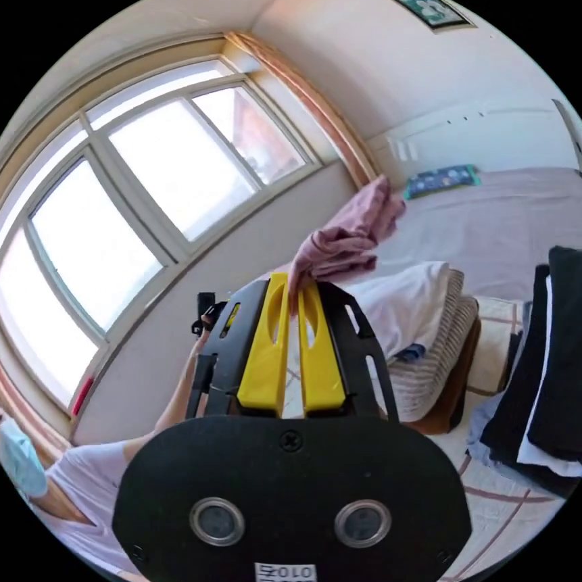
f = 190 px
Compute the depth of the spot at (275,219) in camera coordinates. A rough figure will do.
About 116 centimetres.
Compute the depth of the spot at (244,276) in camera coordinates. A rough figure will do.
About 107 centimetres.
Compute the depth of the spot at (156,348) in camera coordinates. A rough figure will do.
About 81 centimetres.
